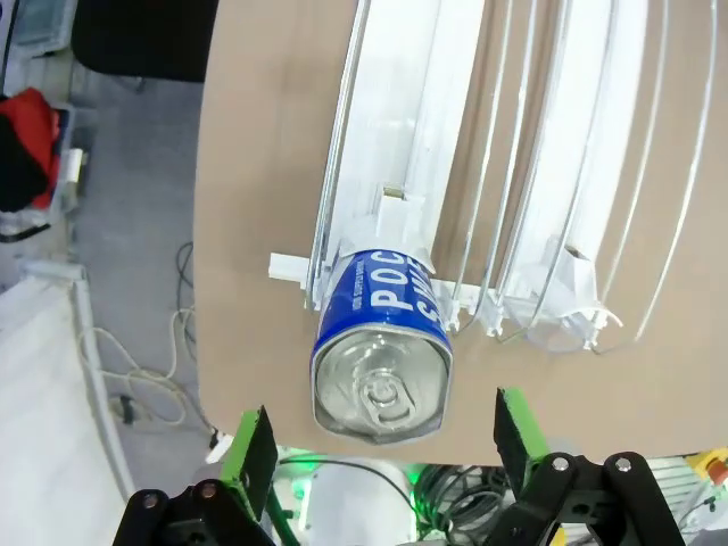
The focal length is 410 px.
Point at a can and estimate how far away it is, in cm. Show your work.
Position in the image: (382, 352)
Opposite edges: (317, 338), (451, 357)
Apparent size = √((451 − 317)² + (357 − 338)²) = 135 px
True size ≈ 4.5 cm
Depth = focal length × true size ÷ apparent size = 410 × 4.5 ÷ 135 = 13.7 cm
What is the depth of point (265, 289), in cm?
27.6
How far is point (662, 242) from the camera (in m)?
0.262
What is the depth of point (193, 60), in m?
0.644
